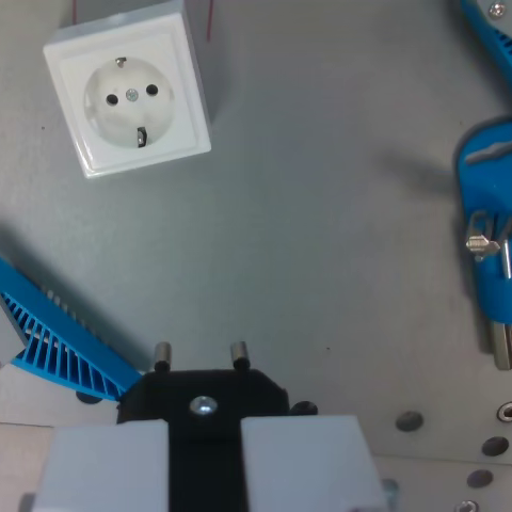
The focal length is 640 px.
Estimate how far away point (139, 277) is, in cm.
38.2
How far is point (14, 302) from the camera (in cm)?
34.9
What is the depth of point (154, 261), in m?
0.38
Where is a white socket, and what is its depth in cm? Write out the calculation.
Location: (124, 69)
Opposite edges: (61, 106), (198, 74)
Size in the image = sqrt((198 - 61)^2 + (106 - 74)^2) = 141 px
Physical size ≈ 6.2 cm
Depth = focal length * physical size / size in the image = 640 * 6.2 / 141 = 28.1 cm
